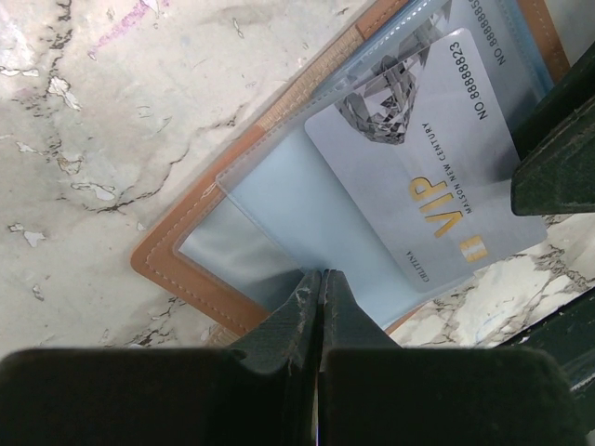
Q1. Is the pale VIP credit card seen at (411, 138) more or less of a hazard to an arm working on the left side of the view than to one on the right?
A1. less

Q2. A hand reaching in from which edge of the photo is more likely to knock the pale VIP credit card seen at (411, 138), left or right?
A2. right

